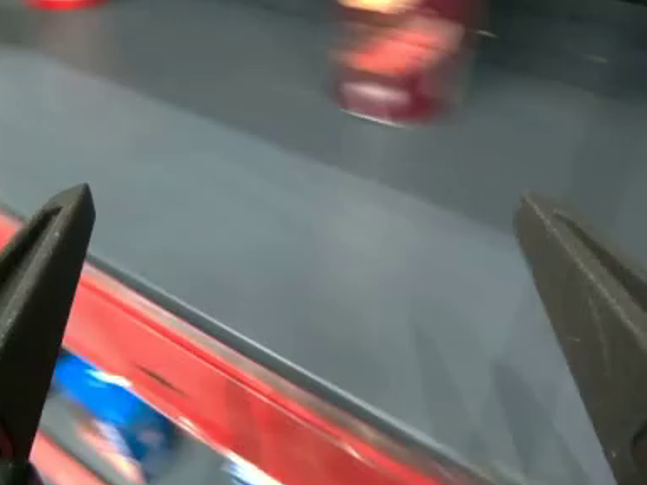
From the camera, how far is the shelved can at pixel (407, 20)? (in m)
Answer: 0.315 metres
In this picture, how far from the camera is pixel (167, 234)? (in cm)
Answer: 27.8 centimetres
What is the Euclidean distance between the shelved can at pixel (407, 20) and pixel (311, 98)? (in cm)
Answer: 8.6 centimetres
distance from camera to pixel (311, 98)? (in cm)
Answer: 37.4 centimetres
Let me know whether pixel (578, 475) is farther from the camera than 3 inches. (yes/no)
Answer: Yes
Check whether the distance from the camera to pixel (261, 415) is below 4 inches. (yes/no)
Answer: No
